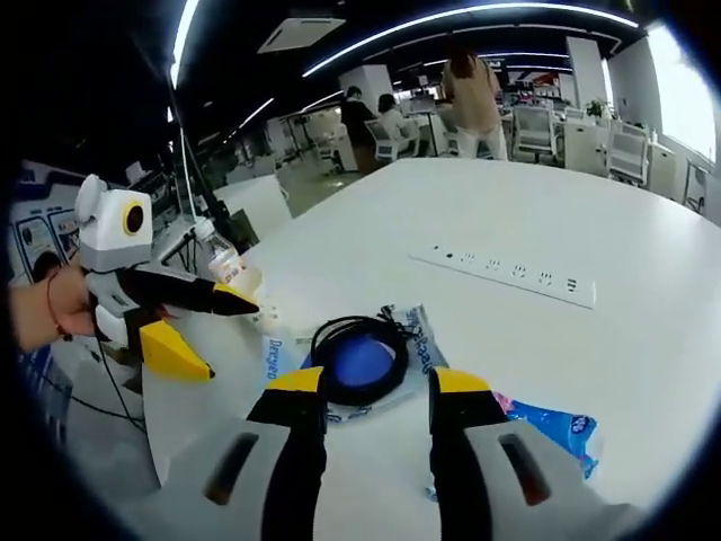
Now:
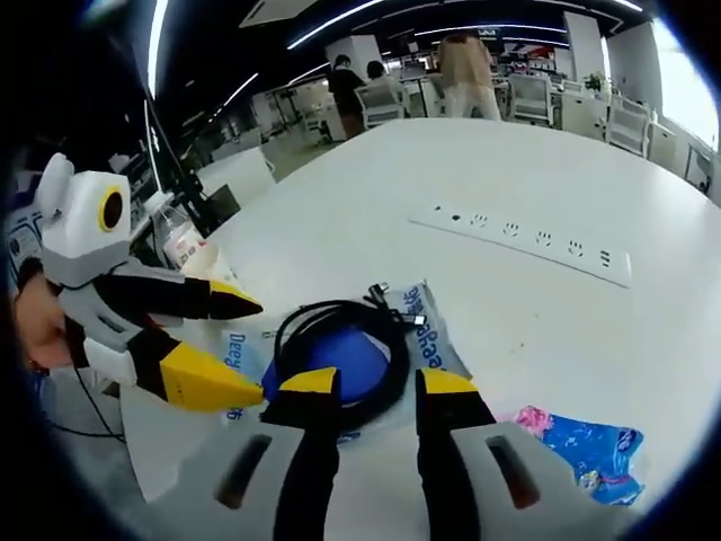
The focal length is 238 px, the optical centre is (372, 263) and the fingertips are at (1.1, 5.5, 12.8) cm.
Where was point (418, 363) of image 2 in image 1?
[414, 360]
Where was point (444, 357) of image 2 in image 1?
[431, 354]
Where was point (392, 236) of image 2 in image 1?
[398, 269]
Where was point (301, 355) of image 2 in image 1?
[327, 356]
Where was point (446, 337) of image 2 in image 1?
[433, 340]
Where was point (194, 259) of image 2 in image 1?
[237, 280]
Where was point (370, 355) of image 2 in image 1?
[380, 355]
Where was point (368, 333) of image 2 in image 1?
[380, 340]
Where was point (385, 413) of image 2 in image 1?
[389, 394]
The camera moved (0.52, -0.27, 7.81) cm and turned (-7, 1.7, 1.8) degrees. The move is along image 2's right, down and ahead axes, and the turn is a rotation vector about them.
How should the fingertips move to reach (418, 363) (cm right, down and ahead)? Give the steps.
Match in image 1: (414, 360)
Lens distortion: small
Without the rotation = (414, 360) rotated by (7, -1.7, -1.8) degrees = (408, 326)
Parallax in y = 326 - 363 = -37 px
Pixels from centre = 326 - 263 = 63 px
Depth = (focal length · move down - pixels from centre · move ahead) / parallax = (238 · (-0.27) - 63 · 7.81) / (-37) = (-64.26 - 492.03) / (-37) = -556.29 / (-37) = 15.0 cm
Right of the camera ≈ 3.1 cm
Down from the camera ≈ 6.9 cm
From the fingertips = (right, down, depth) - fingertips = (3.1, 6.9, 15.0) - (1.1, 5.5, 12.8) = (2.0, 1.4, 2.2) cm
Would closing now pinch that exact spot? no
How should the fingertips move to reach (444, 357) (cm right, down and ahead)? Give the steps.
Match in image 1: (431, 354)
Lens distortion: small
Without the rotation = (431, 354) rotated by (7, -1.7, -1.8) degrees = (424, 320)
Parallax in y = 320 - 357 = -37 px
Pixels from centre = 320 - 263 = 57 px
Depth = (focal length · move down - pixels from centre · move ahead) / parallax = (238 · (-0.27) - 57 · 7.81) / (-37) = (-64.26 - 445.17) / (-37) = -509.43 / (-37) = 13.8 cm
Right of the camera ≈ 4.5 cm
Down from the camera ≈ 6.0 cm
From the fingertips = (right, down, depth) - fingertips = (4.5, 6.0, 13.8) - (1.1, 5.5, 12.8) = (3.4, 0.5, 1.0) cm
Would closing now pinch that exact spot? maybe
